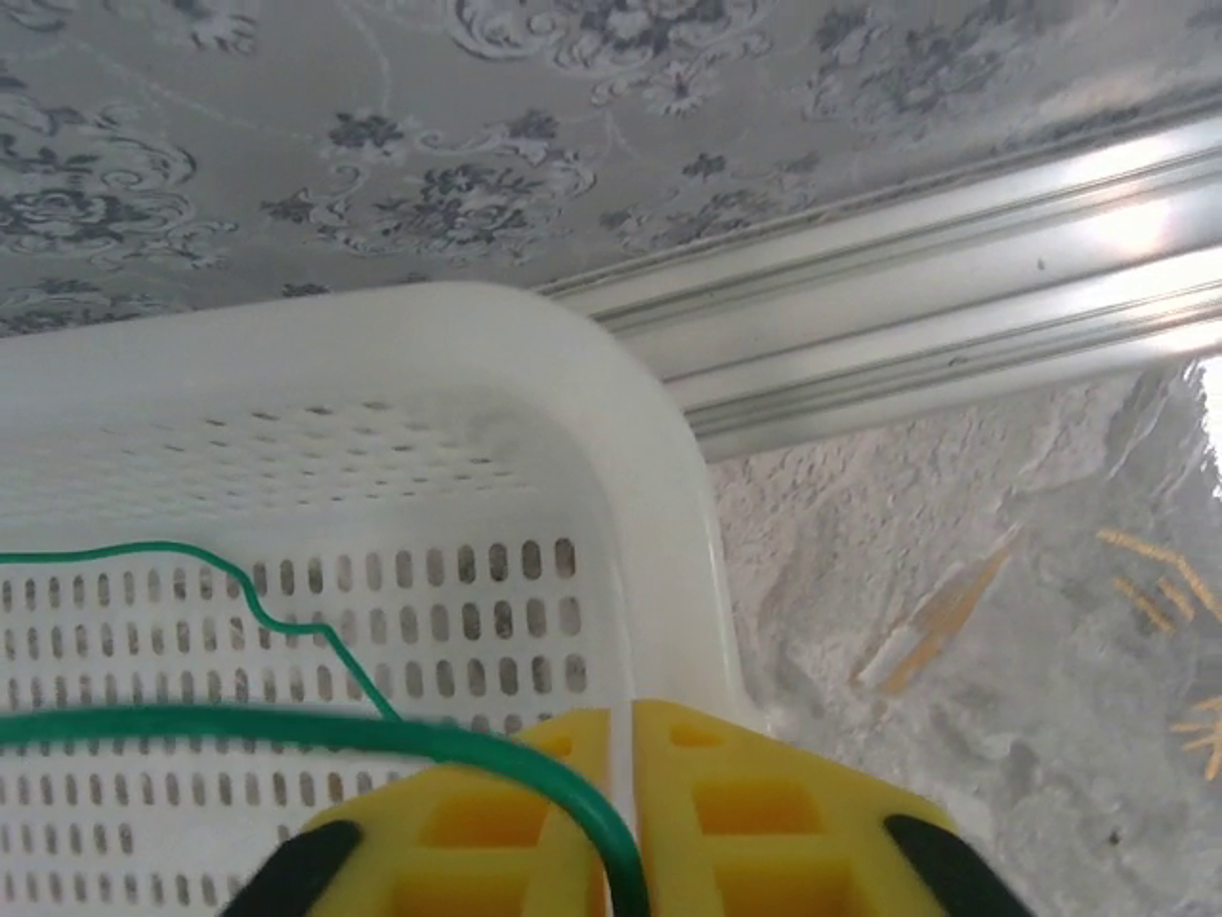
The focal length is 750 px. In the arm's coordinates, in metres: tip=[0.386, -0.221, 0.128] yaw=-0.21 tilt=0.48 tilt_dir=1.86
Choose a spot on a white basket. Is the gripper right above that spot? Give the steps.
White basket: pixel (443, 469)
Where the gripper would land: (718, 580)
Offset right in the picture ≈ -0.057 m
Offset up in the picture ≈ 0.032 m
Picture right, in the arm's axes = (cos(yaw), sin(yaw)) = (cos(-0.21), sin(-0.21)) = (0.978, -0.208)
Picture up, in the arm's axes = (-sin(yaw), cos(yaw)) = (0.208, 0.978)
Move = offset right · picture right + offset up · picture up = -0.057 · (0.978, -0.208) + 0.032 · (0.208, 0.978) = (-0.049, 0.043) m
New position = tip + move = (0.386, -0.221) + (-0.049, 0.043) = (0.337, -0.178) m
Length of the move = √((-0.049)² + 0.043²) = 0.065 m
Lined up (within 0.02 m)? 0.065 ≥ 0.02, so no
